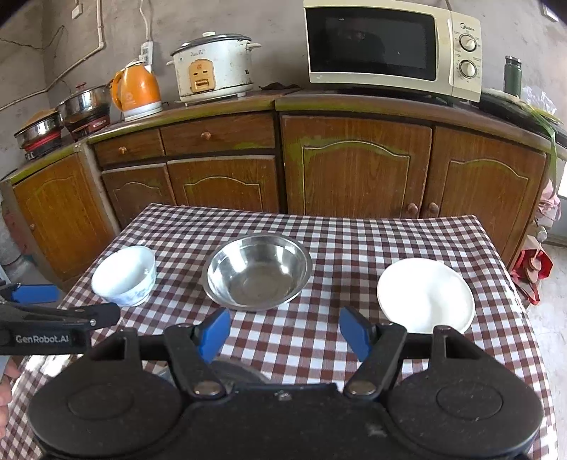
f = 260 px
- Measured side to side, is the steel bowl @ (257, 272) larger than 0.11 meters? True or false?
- true
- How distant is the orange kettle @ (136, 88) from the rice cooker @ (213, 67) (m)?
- 0.345 meters
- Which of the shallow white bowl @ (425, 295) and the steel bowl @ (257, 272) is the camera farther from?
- the steel bowl
